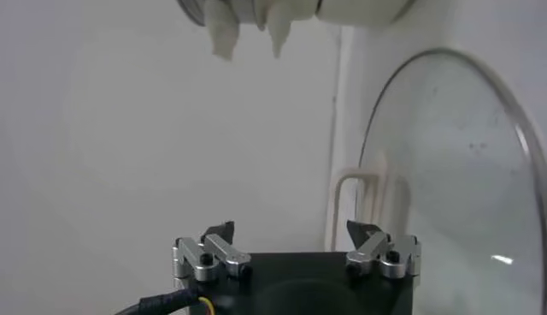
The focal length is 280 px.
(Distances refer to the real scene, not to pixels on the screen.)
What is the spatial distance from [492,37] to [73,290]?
94.4 centimetres

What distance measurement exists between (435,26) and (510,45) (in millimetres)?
92

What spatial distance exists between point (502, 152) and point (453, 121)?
0.053 metres

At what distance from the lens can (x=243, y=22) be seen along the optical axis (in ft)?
0.930

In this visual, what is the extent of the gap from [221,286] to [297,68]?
544 mm

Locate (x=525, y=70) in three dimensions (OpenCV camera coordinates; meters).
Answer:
(0.134, -0.048, 0.150)

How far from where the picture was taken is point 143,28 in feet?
1.989

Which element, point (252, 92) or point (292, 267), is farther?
point (252, 92)

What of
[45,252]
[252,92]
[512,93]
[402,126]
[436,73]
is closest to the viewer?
[512,93]

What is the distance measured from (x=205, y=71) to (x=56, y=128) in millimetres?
378

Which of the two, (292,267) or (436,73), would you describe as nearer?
(292,267)

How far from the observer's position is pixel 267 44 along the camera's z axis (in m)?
0.608

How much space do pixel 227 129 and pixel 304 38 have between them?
0.261 metres

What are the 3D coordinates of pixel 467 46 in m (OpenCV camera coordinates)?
(0.135, -0.080, 0.196)

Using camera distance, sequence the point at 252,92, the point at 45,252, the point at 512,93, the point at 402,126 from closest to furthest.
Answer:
the point at 512,93 < the point at 402,126 < the point at 252,92 < the point at 45,252

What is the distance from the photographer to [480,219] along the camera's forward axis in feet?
0.573

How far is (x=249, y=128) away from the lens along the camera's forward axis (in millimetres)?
639

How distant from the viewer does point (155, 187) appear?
66.6cm

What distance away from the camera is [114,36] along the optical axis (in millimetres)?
611

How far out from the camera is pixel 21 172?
665mm

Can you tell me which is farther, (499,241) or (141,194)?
(141,194)

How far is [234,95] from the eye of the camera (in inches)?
24.69

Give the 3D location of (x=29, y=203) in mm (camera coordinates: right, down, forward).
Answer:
(-602, 105, 678)
